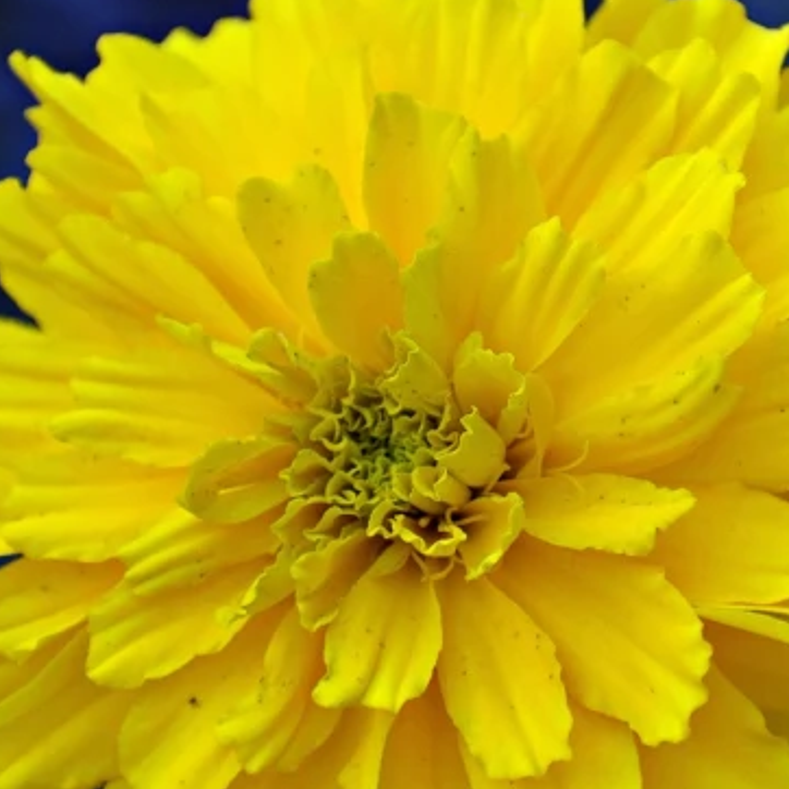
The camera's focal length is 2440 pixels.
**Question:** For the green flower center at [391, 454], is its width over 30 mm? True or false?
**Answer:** false

